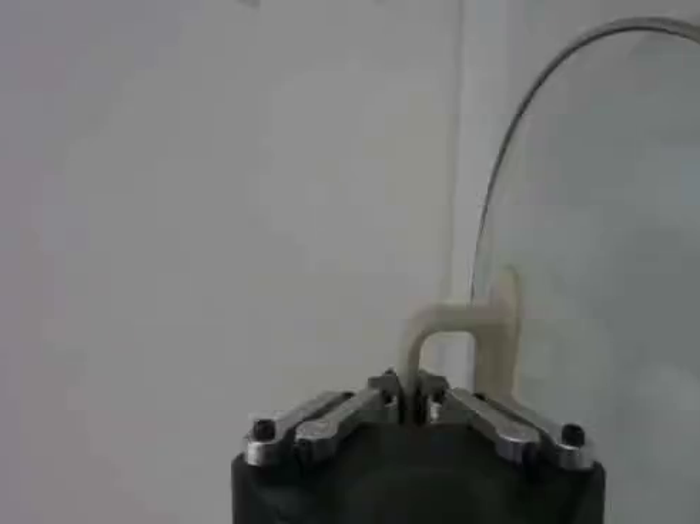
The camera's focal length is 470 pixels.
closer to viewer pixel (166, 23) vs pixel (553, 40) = pixel (553, 40)
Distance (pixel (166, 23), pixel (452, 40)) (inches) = 12.1
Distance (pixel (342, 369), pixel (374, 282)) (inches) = 4.8
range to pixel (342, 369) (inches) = 23.9
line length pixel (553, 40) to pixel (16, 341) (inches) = 25.5
